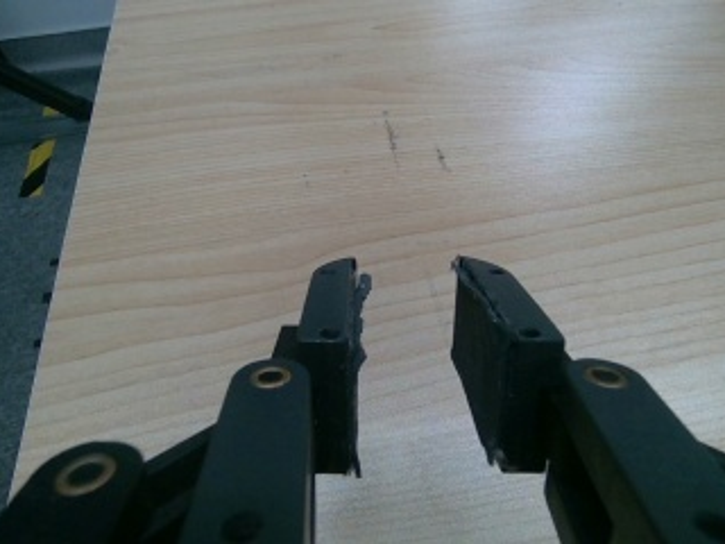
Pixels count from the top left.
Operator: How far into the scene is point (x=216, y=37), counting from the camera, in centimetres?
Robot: 29.2
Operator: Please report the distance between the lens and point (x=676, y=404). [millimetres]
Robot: 162
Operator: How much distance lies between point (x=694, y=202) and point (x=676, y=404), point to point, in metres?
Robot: 0.097
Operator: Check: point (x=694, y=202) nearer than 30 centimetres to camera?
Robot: yep
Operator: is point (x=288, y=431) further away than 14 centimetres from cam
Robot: nope
